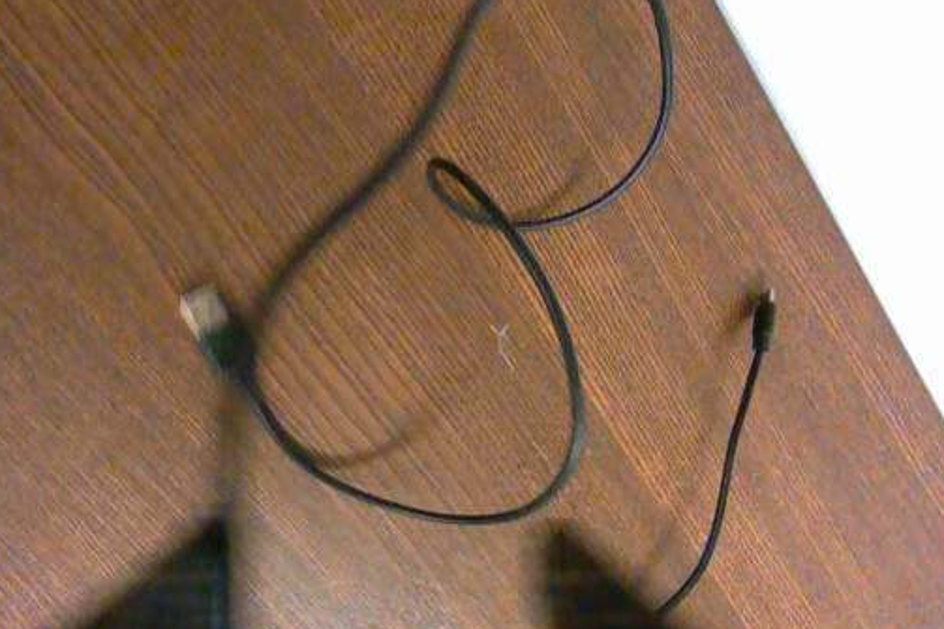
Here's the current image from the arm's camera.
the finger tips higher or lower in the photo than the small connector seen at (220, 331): Lower.
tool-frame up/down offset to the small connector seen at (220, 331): Down 1.0 inches.
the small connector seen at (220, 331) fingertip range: 5.8 inches.
